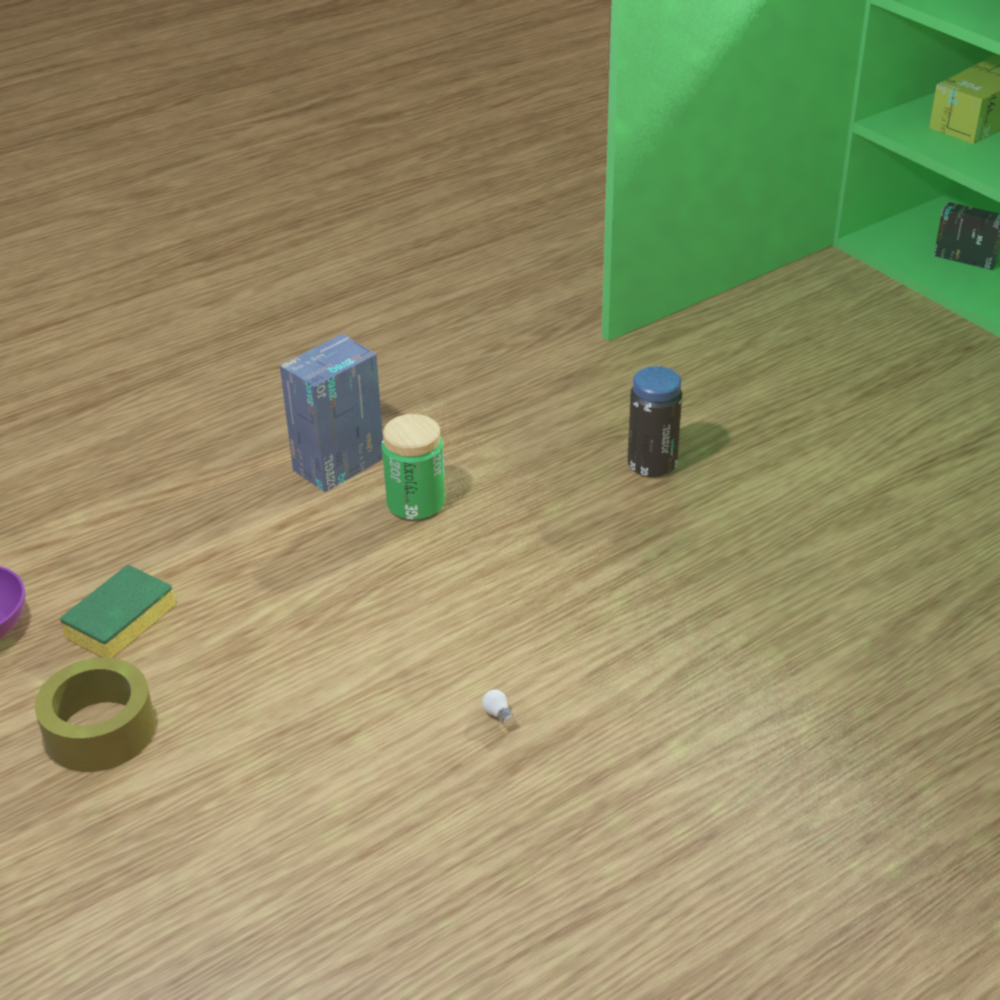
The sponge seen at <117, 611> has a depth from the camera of 161 centimetres.
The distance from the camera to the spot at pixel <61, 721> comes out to 147 centimetres.
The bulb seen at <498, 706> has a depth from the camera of 151 centimetres.
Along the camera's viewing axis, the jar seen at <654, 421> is 177 centimetres out.
